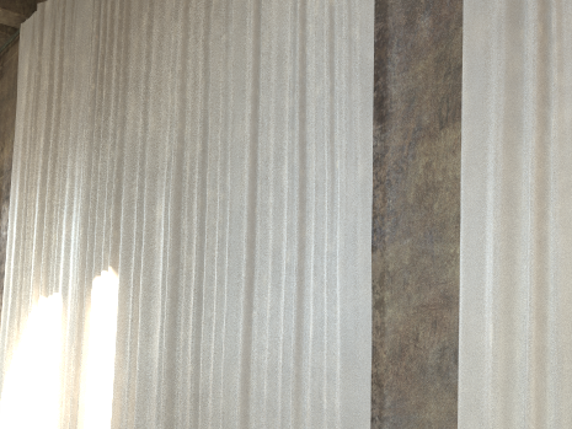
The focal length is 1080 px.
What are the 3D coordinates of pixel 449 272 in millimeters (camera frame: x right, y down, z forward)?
(1130, 412, 7704)

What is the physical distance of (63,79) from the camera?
45.9ft

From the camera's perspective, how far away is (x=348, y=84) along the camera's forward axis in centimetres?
884

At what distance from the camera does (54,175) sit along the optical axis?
44.9ft

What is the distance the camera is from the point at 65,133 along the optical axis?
13.6 meters

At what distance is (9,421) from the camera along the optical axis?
13.4 metres

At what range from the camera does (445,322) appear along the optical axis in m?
7.63

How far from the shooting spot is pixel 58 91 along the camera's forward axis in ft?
45.9

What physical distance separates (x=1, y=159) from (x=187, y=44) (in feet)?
18.7

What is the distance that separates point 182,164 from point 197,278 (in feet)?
4.34

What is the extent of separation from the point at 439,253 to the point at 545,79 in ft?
4.60

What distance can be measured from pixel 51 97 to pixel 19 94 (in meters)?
1.23

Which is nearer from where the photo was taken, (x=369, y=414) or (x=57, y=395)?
(x=369, y=414)

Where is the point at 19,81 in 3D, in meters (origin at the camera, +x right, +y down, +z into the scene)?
(-3.76, -1.87, 15.35)

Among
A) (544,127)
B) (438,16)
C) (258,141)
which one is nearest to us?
(544,127)

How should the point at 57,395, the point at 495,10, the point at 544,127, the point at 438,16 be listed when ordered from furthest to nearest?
the point at 57,395
the point at 438,16
the point at 495,10
the point at 544,127

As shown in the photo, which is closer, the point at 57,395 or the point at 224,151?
the point at 224,151

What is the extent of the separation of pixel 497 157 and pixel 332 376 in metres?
2.11

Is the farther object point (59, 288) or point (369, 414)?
point (59, 288)

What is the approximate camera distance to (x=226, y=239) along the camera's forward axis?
987cm

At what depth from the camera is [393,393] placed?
25.9 feet

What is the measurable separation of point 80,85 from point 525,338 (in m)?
8.18

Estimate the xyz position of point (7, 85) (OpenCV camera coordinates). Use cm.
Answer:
(-415, -193, 1624)
